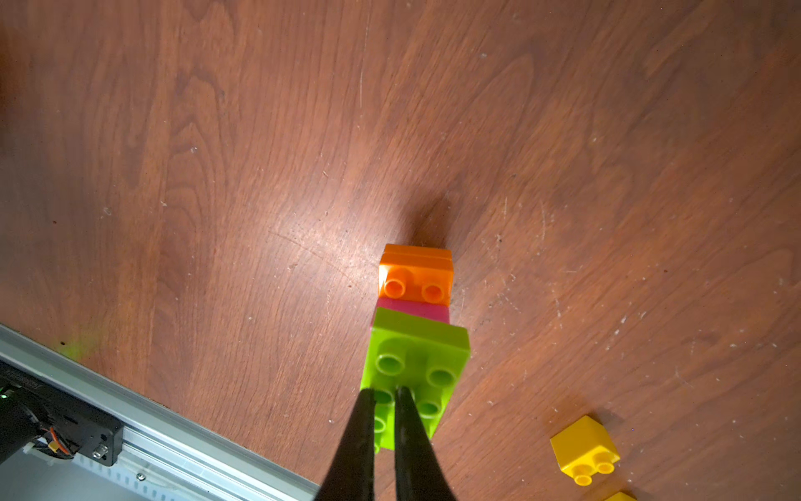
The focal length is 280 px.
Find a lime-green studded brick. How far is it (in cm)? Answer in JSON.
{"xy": [418, 352], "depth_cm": 9.2}
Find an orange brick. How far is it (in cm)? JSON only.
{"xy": [415, 270], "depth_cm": 12.0}
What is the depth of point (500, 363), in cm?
18.0
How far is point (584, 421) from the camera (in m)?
0.182
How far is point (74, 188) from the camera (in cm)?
18.3
